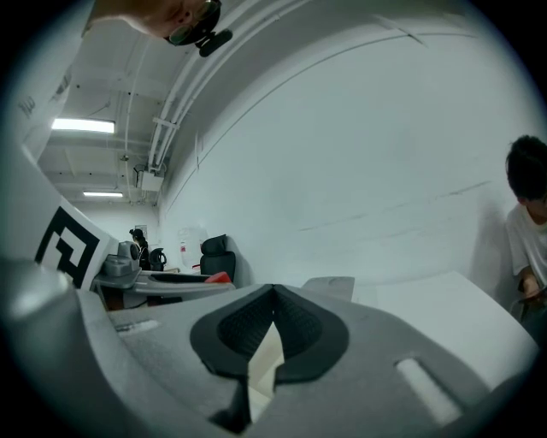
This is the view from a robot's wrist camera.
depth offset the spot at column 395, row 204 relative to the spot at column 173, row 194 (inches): -72.3
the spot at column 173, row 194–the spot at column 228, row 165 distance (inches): 81.9
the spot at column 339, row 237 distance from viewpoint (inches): 22.2
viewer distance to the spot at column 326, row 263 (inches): 23.5
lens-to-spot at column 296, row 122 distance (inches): 26.7
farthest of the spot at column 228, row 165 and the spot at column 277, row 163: spot at column 228, row 165
